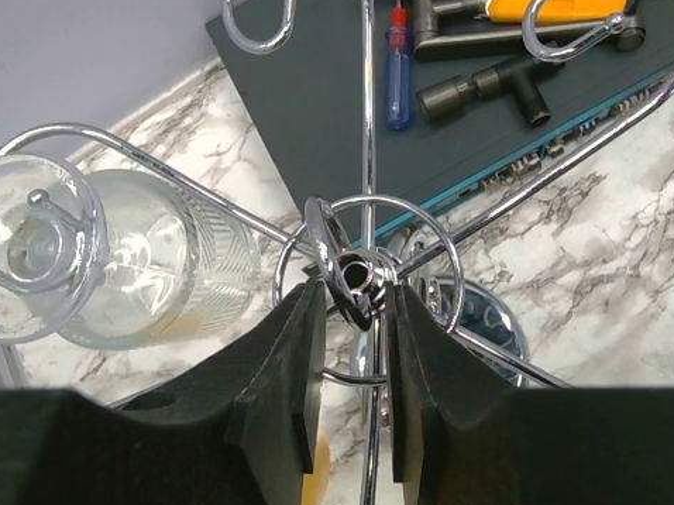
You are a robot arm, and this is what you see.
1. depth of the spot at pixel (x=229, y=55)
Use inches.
21.4 in or so.
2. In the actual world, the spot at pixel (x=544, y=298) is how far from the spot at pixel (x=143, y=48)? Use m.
Best guess: 0.451 m.
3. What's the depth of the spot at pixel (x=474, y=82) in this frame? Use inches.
Around 18.0 in.
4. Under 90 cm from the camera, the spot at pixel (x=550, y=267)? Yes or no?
Yes
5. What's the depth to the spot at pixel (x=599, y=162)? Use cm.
47.4 cm or so.
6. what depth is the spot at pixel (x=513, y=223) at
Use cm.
The depth is 47.8 cm.
